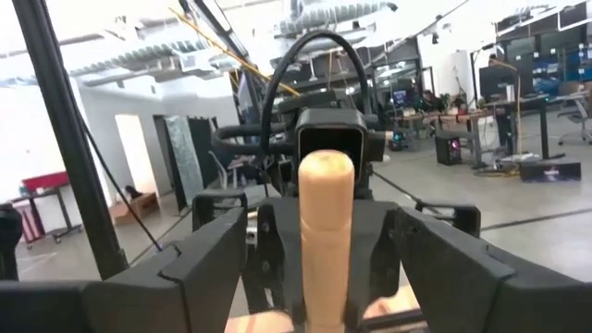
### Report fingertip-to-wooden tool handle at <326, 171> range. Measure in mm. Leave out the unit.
27

